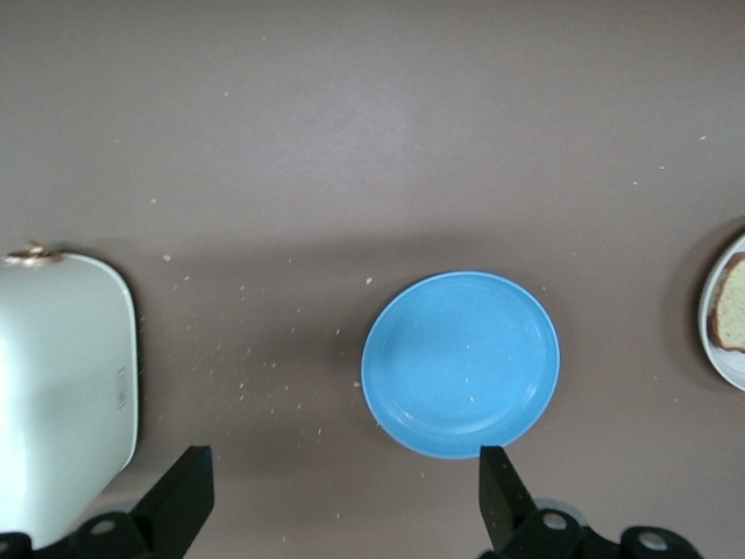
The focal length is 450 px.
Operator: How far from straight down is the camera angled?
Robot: 12 deg
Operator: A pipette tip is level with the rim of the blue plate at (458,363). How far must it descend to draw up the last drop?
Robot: 1.6 centimeters
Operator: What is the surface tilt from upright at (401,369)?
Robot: 86 deg
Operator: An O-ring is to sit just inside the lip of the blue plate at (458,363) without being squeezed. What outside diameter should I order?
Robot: 18.8 centimeters
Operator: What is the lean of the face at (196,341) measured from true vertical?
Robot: 90 deg
